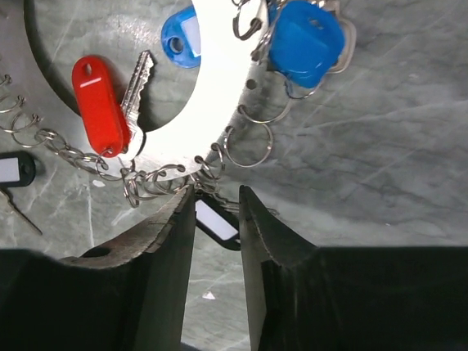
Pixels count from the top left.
Q: If someone looked at this image through the back of the sheet, on which side of the red-tagged key at (103,118) would they see the black-tagged key at (12,168), left or right?
A: Right
Q: From the camera's view, does putting your hand on the right side of the black-tagged key at (12,168) and pushing move the black-tagged key at (12,168) toward the red-tagged key at (103,118)?
A: No
